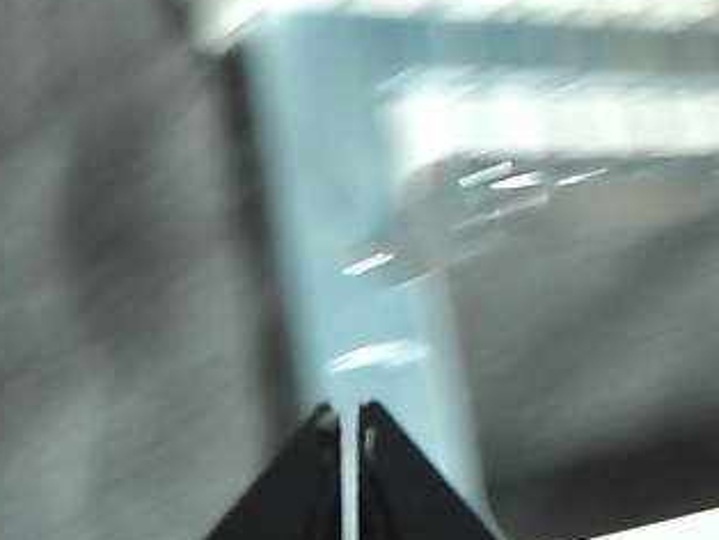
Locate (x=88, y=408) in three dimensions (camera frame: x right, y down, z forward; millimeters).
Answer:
(-58, 30, 226)

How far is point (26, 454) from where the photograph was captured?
219 millimetres

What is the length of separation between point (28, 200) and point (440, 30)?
0.353 ft

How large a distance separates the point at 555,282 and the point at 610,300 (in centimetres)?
1.9

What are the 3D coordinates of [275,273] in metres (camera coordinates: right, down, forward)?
(-0.020, 0.001, 0.254)

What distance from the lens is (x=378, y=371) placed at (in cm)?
21.4

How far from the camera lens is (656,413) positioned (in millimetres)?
299

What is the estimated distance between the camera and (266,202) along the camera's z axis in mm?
257

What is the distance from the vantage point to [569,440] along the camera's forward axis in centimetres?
28.3

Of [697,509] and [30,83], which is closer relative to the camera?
[30,83]

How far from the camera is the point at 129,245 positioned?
0.781ft

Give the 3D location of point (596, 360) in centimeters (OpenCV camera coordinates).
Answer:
(6.6, 2.5, 29.3)

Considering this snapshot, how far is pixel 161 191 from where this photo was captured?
24.5 cm

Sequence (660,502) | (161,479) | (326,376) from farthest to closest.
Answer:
(660,502) > (161,479) > (326,376)

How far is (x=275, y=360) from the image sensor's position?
24.9cm

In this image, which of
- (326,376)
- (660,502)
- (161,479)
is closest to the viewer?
(326,376)

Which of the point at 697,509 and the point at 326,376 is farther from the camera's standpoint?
the point at 697,509

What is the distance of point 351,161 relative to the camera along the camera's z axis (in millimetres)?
225

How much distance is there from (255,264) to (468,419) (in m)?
0.069

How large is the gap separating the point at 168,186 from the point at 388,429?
14.9 cm

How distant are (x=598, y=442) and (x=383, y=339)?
0.098 metres

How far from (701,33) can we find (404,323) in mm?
161
